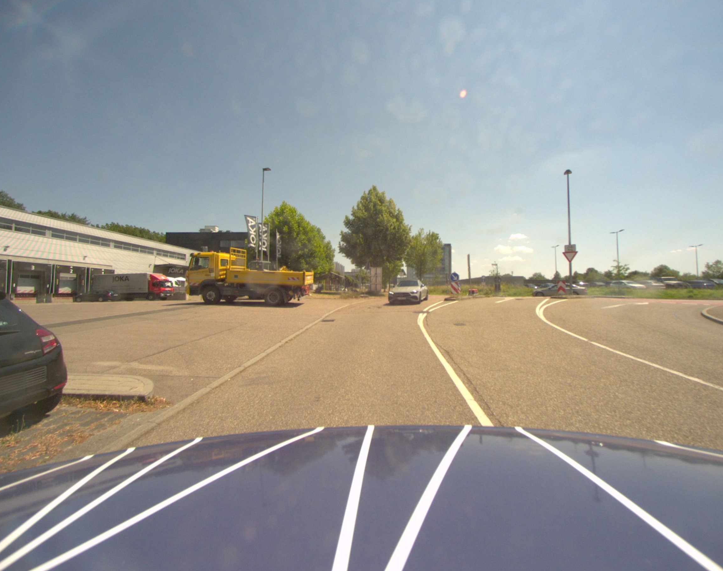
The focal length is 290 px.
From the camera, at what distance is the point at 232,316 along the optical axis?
12.1 m

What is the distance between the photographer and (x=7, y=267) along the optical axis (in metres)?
29.8

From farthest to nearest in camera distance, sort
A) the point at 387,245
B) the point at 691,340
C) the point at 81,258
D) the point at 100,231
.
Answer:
the point at 100,231 → the point at 81,258 → the point at 387,245 → the point at 691,340

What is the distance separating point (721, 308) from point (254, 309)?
20609mm

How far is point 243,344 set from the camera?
7532 mm

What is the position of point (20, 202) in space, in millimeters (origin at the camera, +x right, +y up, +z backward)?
(-68459, 16690, -60120)

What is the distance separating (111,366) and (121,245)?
160 ft

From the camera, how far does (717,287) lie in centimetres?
3070

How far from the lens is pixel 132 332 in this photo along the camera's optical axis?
27.8 ft

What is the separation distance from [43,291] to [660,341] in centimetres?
5053

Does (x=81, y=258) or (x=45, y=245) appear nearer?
(x=45, y=245)

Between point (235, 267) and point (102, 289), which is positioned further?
point (102, 289)

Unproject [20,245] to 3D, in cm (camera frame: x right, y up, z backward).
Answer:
(-3565, 423, -3136)

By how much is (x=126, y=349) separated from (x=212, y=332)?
2244mm

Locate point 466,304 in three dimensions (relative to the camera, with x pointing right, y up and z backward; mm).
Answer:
(6037, -1058, -16225)

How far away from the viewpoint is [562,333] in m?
7.69

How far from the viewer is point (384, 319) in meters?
11.6

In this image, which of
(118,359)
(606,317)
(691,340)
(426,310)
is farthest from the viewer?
(426,310)

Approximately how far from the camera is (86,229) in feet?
125

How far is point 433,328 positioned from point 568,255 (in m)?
14.2

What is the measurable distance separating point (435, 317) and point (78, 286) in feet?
151

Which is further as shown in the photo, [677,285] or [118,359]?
[677,285]

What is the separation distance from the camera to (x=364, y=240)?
26.4 meters
